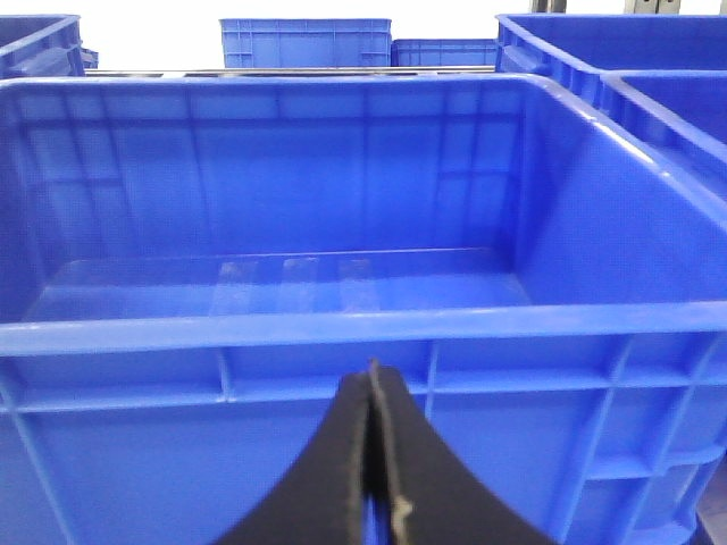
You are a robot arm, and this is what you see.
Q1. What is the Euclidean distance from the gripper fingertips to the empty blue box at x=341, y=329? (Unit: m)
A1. It's 0.057m.

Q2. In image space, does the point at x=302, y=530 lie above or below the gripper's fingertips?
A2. In the image, the point at x=302, y=530 is below the gripper's fingertips.

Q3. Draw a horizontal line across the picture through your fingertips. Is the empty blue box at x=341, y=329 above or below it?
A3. In the picture, the empty blue box at x=341, y=329 is above the fingertips.

